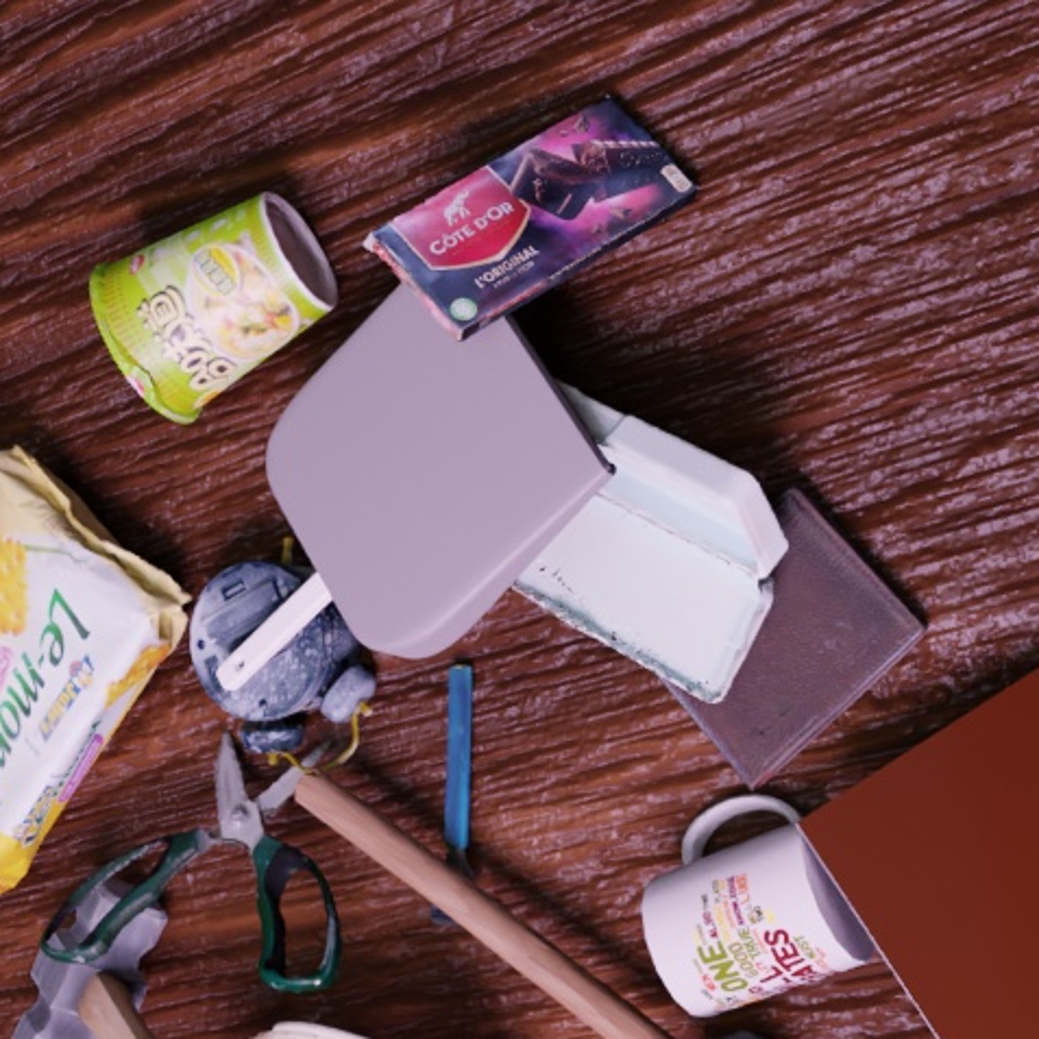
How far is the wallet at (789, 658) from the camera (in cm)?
99.1
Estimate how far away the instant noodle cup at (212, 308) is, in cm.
109.3
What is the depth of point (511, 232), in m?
0.975
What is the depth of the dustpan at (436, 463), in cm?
102.7
